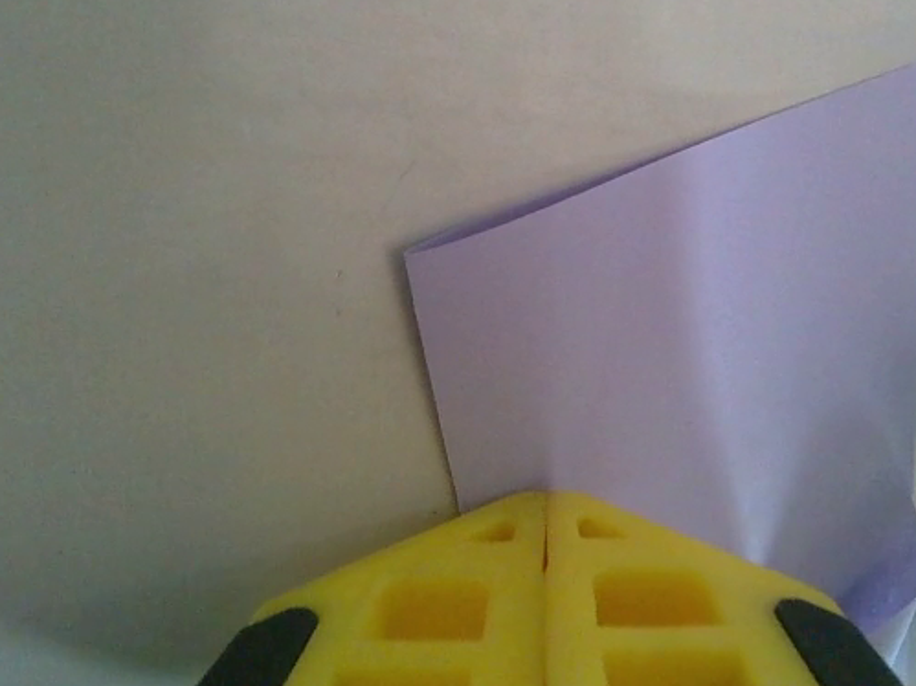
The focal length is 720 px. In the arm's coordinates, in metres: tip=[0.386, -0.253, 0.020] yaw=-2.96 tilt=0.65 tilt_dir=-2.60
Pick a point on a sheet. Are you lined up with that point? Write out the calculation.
Sheet: pixel (698, 354)
Going straight down, the gripper lands at: (539, 524)
Error right in the picture ≈ 0.028 m
Error up in the picture ≈ 0.017 m
Picture right, in the arm's axes = (cos(yaw), sin(yaw)) = (cos(-2.96), sin(-2.96)) = (-0.984, -0.181)
Picture up, in the arm's axes = (-sin(yaw), cos(yaw)) = (0.181, -0.984)
Move = error right * picture right + error up * picture up = 0.028 * (-0.984, -0.181) + 0.017 * (0.181, -0.984) = (-0.024, -0.022) m
New position = tip + move = (0.386, -0.253) + (-0.024, -0.022) = (0.362, -0.275) m
Length of the move = sqrt((-0.024)^2 + (-0.022)^2) = 0.033 m
Lined up (within 0.02 m)? 0.033 >= 0.02, so no
